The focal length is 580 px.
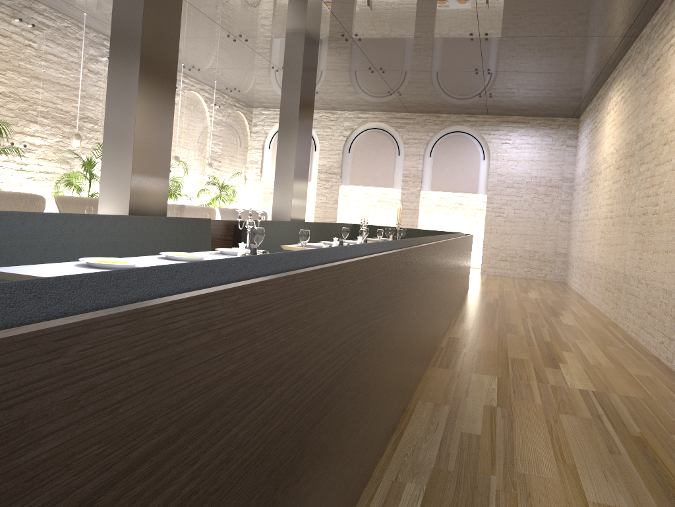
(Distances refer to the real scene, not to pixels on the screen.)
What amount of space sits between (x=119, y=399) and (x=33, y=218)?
3.11 meters

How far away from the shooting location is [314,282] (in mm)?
1509

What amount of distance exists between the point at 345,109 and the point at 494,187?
426 cm

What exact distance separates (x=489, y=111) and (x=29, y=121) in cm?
975

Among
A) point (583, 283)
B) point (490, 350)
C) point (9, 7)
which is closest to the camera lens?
point (490, 350)

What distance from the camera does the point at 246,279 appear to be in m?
1.38

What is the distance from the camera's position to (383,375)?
2.63m

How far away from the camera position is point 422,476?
2600 mm

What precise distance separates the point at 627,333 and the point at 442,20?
15.2 ft

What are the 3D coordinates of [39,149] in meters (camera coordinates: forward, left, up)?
(8.67, 4.42, 1.18)

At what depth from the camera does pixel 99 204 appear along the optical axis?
5.13 m

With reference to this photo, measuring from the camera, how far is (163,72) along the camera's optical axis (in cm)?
537

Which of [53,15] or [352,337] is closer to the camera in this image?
[352,337]

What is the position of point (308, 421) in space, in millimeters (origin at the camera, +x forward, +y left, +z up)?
(1562, 78, -514)

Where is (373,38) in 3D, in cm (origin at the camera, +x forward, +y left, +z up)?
(891, -55, 290)

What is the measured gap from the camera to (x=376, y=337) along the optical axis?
2390 mm

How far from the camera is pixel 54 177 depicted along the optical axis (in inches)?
354

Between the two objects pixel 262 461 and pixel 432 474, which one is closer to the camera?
pixel 262 461

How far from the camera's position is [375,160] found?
49.6ft

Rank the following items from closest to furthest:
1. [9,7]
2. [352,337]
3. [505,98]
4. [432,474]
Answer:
[352,337]
[432,474]
[9,7]
[505,98]

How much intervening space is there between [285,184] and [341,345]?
725cm

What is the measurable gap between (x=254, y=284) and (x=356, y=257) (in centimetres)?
134

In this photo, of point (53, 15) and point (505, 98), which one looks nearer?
point (53, 15)
